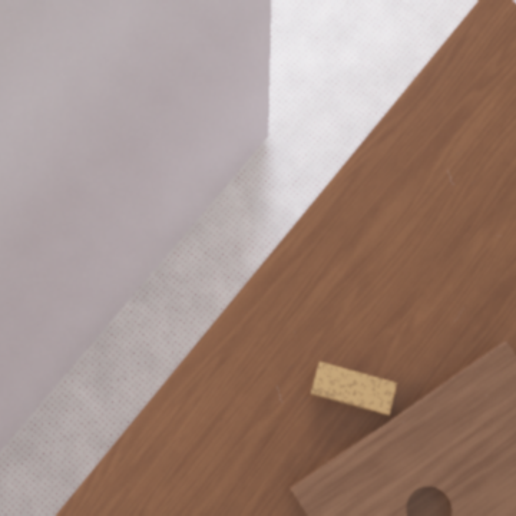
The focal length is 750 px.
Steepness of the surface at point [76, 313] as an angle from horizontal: 90 degrees
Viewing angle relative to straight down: 12 degrees
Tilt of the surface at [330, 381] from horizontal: 0 degrees
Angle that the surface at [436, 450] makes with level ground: 0 degrees
